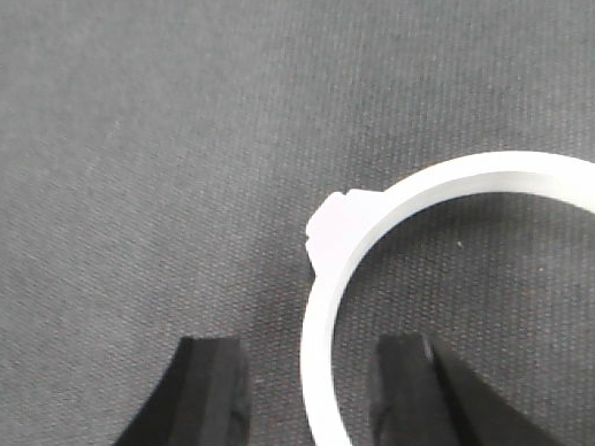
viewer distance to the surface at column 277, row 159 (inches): 8
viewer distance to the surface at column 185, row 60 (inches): 9
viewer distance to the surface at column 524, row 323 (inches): 7
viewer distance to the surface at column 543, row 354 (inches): 7
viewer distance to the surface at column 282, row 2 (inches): 9
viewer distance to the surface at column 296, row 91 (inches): 8
